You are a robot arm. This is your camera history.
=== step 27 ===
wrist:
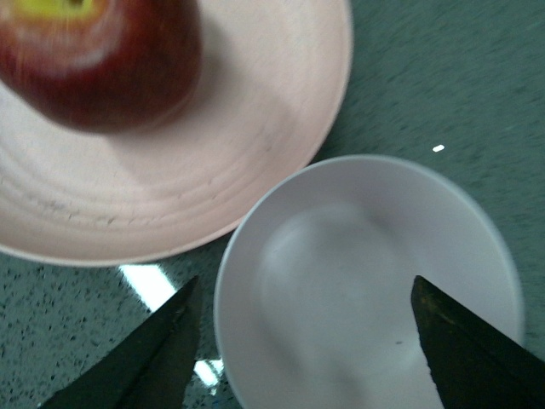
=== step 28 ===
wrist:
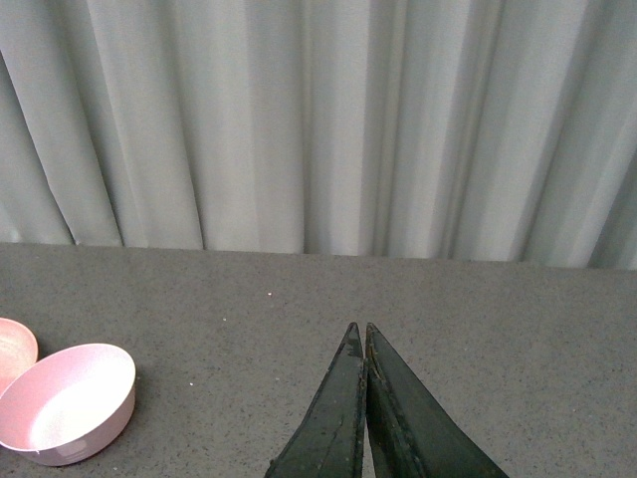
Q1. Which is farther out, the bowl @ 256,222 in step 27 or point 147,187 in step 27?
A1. Point 147,187 in step 27

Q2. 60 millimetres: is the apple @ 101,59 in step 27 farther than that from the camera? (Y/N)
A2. Y

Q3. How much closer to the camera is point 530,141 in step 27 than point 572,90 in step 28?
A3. 357 millimetres

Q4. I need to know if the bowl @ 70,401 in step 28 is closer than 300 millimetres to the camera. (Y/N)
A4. N

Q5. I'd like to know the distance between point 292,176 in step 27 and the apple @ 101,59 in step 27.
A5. 76 millimetres

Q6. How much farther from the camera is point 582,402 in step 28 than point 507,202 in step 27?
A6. 242 millimetres

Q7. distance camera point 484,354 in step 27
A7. 71 millimetres

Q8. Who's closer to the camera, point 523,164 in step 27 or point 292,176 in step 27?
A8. Point 292,176 in step 27

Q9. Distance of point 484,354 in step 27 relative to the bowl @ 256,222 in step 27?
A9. 84 millimetres

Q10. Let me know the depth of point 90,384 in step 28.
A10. 421 millimetres

